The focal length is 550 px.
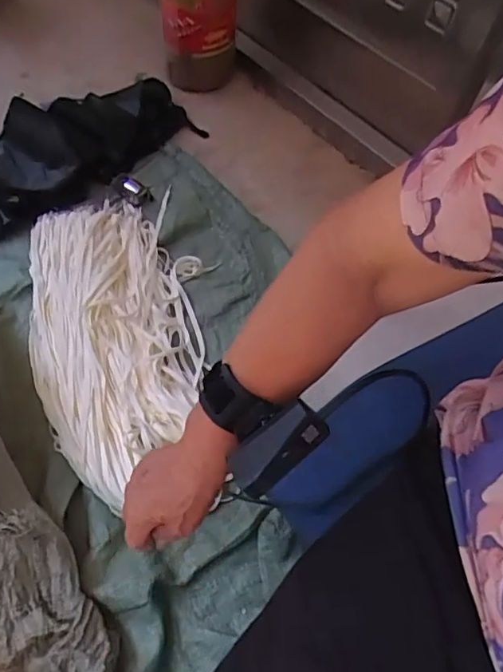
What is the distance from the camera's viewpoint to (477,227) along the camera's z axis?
27.2 cm

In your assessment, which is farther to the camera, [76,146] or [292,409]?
[76,146]

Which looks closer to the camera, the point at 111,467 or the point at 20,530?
the point at 20,530

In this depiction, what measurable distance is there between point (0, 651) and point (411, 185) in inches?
21.66

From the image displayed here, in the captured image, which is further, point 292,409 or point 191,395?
point 191,395

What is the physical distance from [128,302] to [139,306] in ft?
0.063

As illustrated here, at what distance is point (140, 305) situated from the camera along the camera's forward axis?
2.767 ft

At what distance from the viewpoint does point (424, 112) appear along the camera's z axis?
1122 millimetres

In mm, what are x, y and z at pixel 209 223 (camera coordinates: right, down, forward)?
(-78, -204, 980)

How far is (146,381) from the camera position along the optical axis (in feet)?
2.528

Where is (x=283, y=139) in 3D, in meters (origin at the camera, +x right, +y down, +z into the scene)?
(0.065, -0.416, 1.154)

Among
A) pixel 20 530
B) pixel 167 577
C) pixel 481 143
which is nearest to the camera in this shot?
pixel 481 143

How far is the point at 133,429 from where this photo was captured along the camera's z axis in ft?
2.368

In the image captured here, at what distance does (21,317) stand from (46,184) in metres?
0.259

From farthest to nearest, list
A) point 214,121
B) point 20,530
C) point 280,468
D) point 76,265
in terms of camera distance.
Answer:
point 214,121
point 76,265
point 20,530
point 280,468

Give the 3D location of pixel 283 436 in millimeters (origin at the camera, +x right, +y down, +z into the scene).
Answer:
(20, 67, 372)

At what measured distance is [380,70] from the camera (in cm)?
119.5

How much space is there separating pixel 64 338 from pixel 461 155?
0.672 m

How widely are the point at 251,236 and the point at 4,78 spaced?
76.0cm

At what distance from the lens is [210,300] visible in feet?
2.878

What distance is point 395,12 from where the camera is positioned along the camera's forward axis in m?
0.940

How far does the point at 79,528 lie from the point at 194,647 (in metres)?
0.190

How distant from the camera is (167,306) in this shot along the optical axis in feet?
2.793
